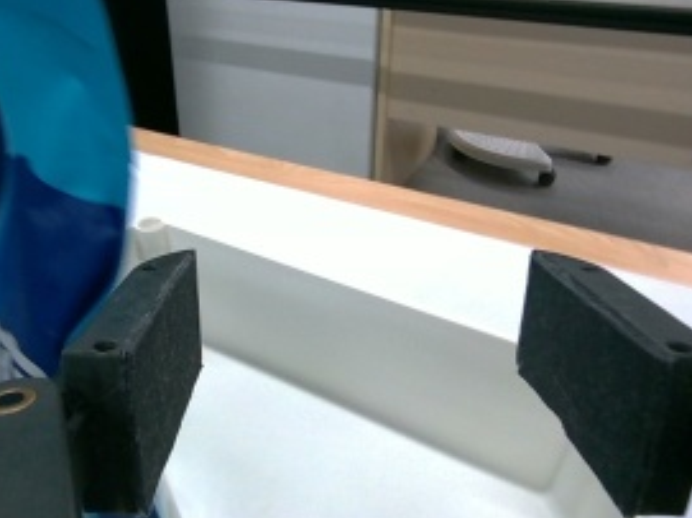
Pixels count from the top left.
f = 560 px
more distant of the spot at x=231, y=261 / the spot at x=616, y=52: the spot at x=616, y=52
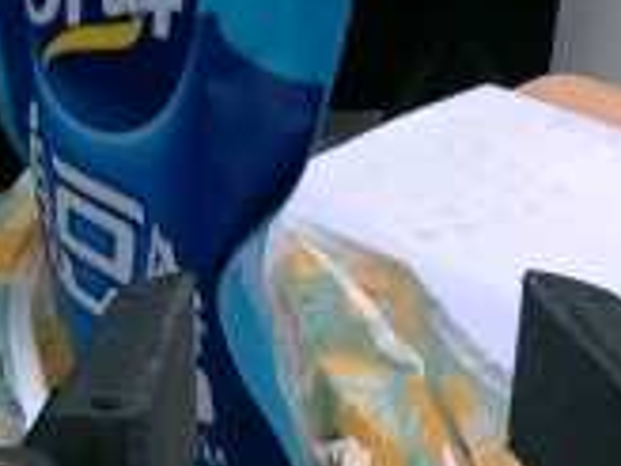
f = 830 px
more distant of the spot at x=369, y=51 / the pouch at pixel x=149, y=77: the spot at x=369, y=51
